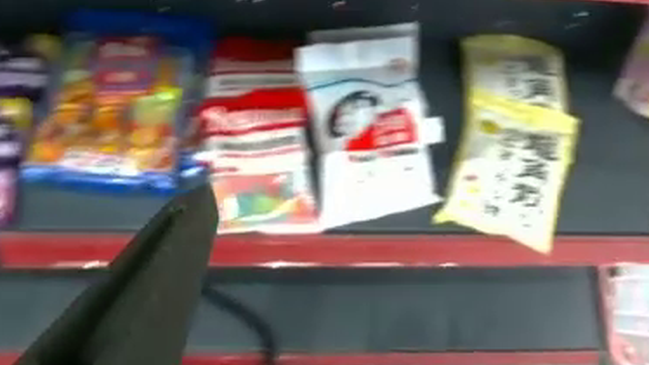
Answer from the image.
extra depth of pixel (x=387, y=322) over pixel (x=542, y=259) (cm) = 33.1
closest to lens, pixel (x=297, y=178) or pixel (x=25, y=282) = pixel (x=297, y=178)
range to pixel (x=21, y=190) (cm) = 66.1
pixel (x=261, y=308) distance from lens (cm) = 99.4
